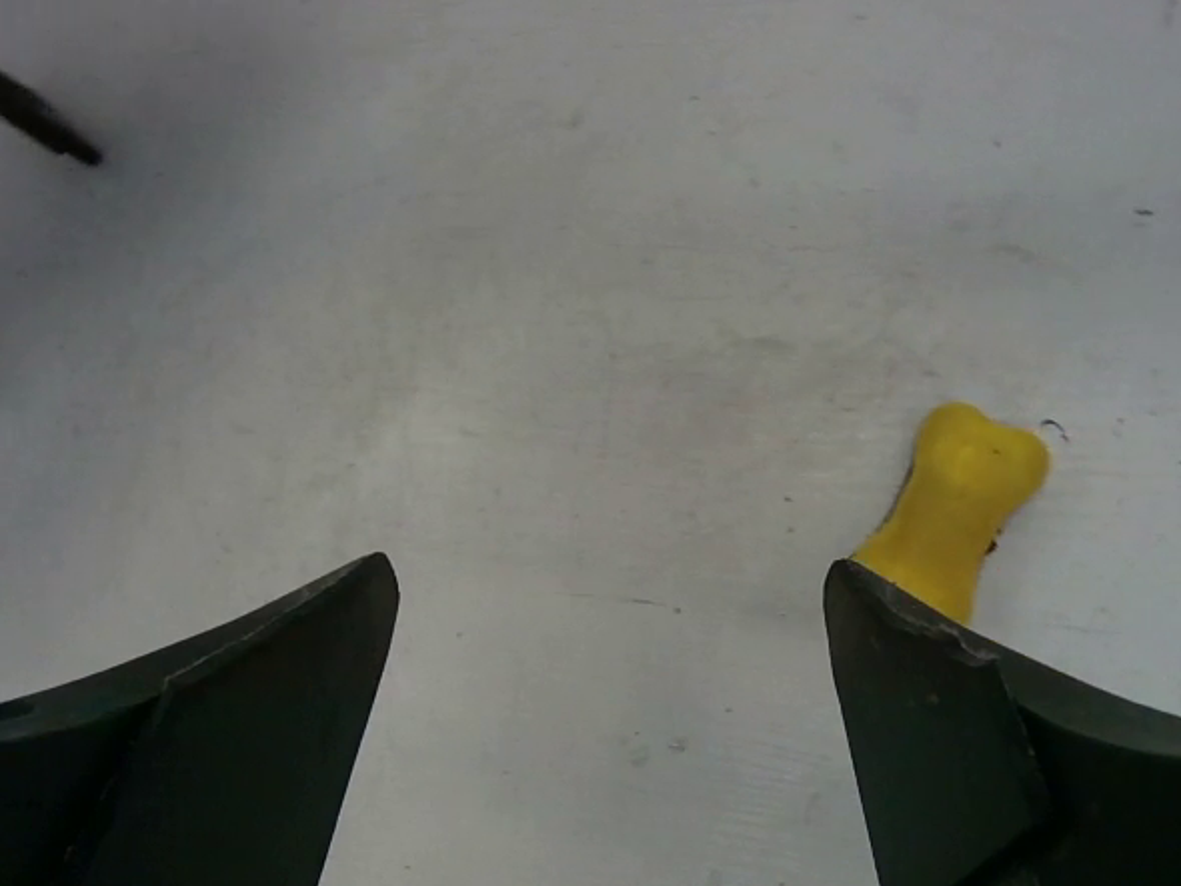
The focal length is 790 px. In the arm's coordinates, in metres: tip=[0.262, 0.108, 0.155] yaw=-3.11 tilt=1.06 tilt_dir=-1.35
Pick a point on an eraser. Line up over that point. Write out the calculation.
Eraser: at (961, 501)
Where the gripper would land: (744, 589)
Error right in the image ≈ 0.072 m
Error up in the image ≈ 0.027 m
Image right, in the arm's axes = (cos(yaw), sin(yaw)) = (cos(-3.11), sin(-3.11)) = (-1.000, -0.032)
Image up, in the arm's axes = (-sin(yaw), cos(yaw)) = (0.032, -1.000)
Move = error right × image right + error up × image up = 0.072 × (-1.000, -0.032) + 0.027 × (0.032, -1.000) = (-0.071, -0.029) m
New position = tip + move = (0.262, 0.108) + (-0.071, -0.029) = (0.191, 0.079) m
Distance to move = √((-0.071)² + (-0.029)²) = 0.077 m
Lined up already (within 0.02 m)? 0.077 ≥ 0.02, so no
